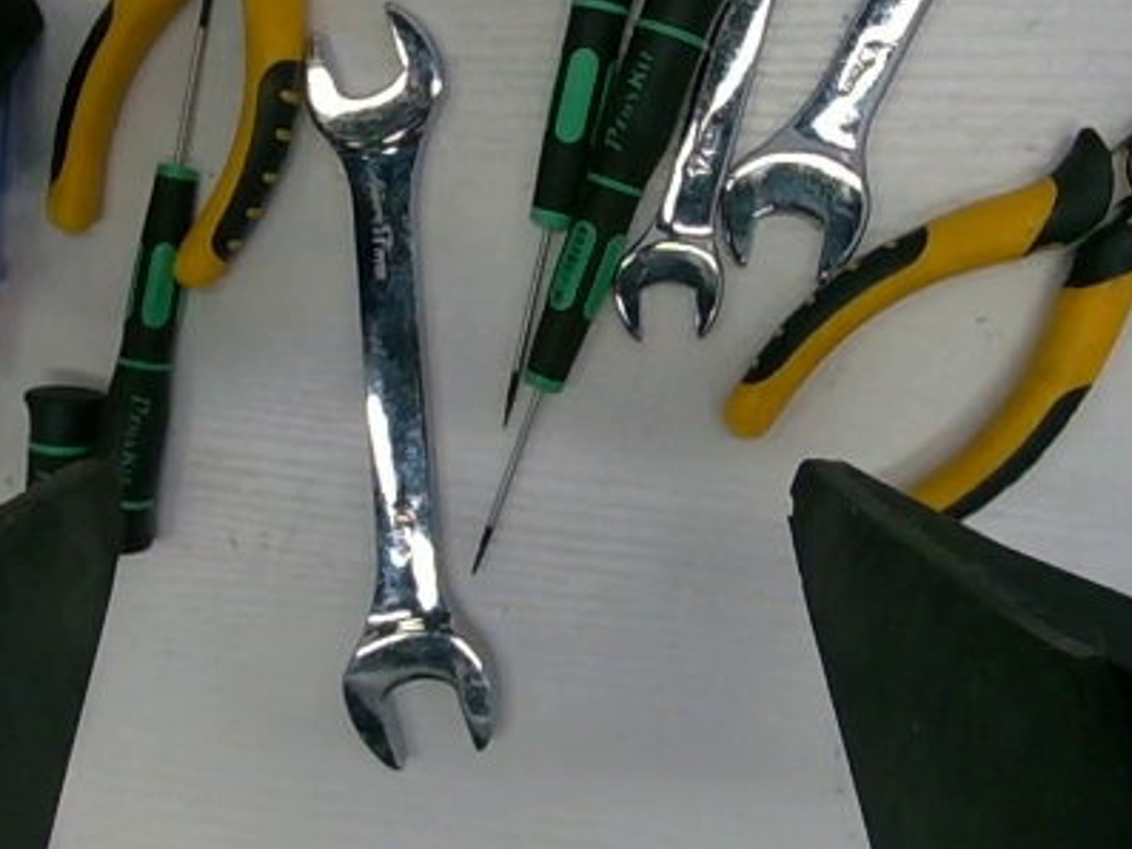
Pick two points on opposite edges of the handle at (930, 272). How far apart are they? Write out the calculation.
Real span ≈ 9.0 cm
Edges: (733, 394), (1114, 159)
Span in pixels = sqrt((1114 - 733)^2 + (394 - 159)^2) = 448 px
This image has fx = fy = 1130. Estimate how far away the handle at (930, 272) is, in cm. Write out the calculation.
Depth = focal length * real span / span in pixels = 1130 * 9.0 / 448 = 22.7 cm
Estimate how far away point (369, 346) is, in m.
0.269
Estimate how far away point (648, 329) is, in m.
0.258
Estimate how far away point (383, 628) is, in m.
0.274
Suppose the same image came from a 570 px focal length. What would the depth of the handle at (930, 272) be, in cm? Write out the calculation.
Depth = focal length * real span / span in pixels = 570 * 9.0 / 448 = 11.5 cm
